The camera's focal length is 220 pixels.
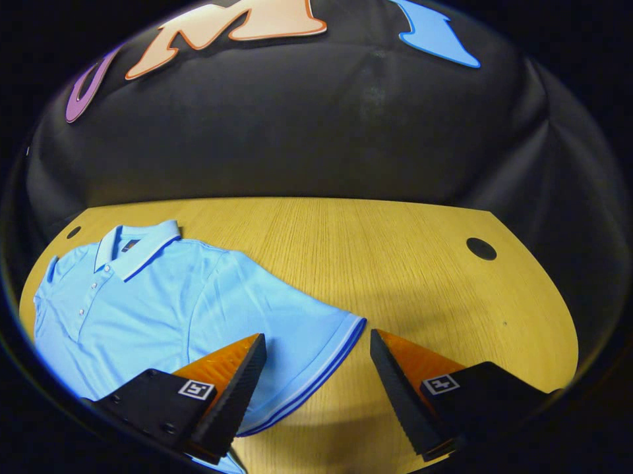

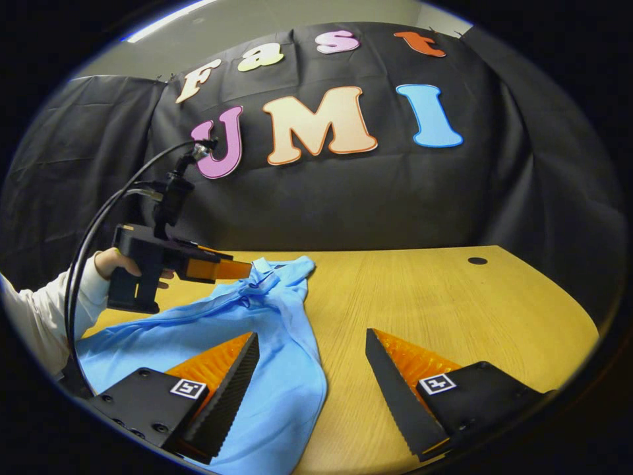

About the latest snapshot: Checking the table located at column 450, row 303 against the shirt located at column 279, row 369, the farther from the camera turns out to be the table.
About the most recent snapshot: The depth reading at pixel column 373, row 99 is 52.5 cm.
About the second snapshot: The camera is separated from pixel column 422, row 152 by 52.5 cm.
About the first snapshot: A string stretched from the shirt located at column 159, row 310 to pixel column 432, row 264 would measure 31.4 cm.
